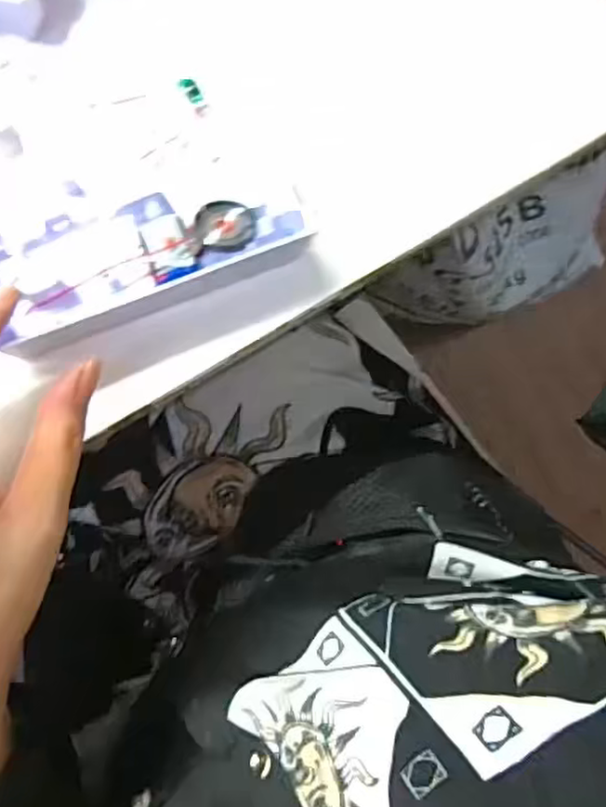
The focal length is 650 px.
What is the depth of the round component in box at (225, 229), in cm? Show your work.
Edges: (193, 226), (257, 226)
Physical size ≈ 2.5 cm
Size in the image = 257 − 193 = 64 px
Depth = focal length × physical size ÷ size in the image = 650 × 2.5 ÷ 64 = 25.4 cm
